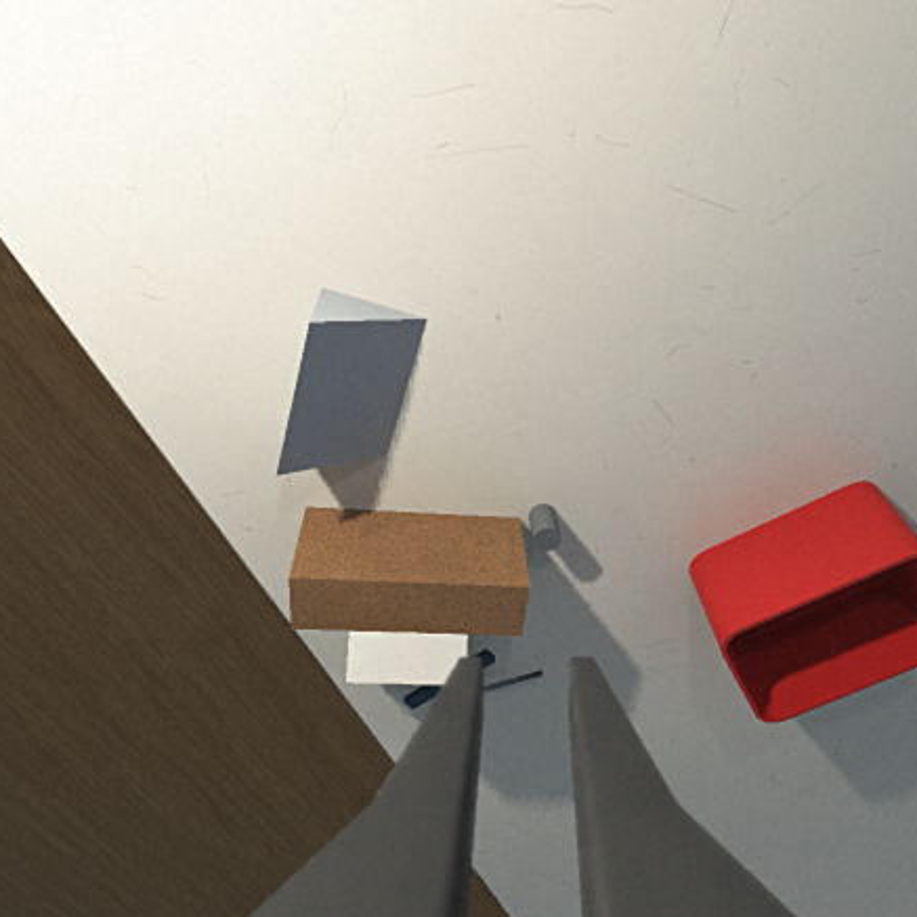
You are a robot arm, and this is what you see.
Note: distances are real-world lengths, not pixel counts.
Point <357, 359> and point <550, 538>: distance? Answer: Around 0.16 meters.
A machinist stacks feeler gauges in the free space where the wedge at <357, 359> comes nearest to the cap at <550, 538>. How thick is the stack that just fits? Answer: Around 0.10 meters.
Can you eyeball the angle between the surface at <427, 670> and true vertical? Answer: Around 48°.
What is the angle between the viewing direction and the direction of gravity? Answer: Around 31°.
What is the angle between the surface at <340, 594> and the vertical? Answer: Around 90°.
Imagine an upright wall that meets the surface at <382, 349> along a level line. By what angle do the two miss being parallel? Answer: Around 49°.
